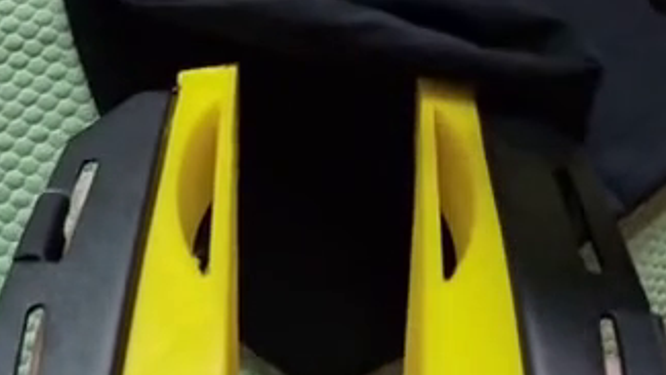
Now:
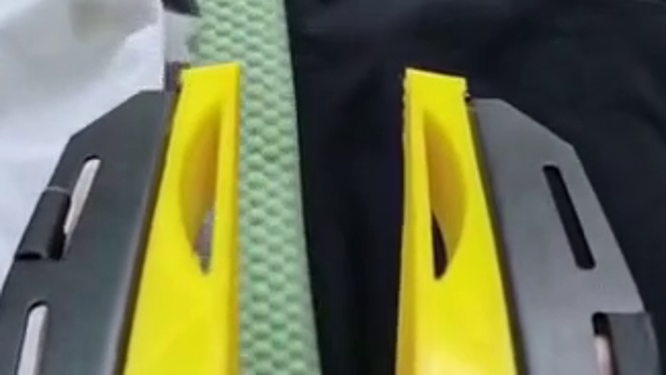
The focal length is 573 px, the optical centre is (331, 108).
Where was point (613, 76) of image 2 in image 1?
out of view
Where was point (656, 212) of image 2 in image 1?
out of view
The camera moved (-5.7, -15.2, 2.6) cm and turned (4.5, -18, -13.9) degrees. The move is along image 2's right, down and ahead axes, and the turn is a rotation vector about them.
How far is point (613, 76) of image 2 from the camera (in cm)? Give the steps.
Same point in image 1: out of view, so can't triangulate
Depth ≈ 22.7 cm
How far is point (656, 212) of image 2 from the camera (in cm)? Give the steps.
Same point in image 1: out of view, so can't triangulate
Depth ≈ 21.1 cm
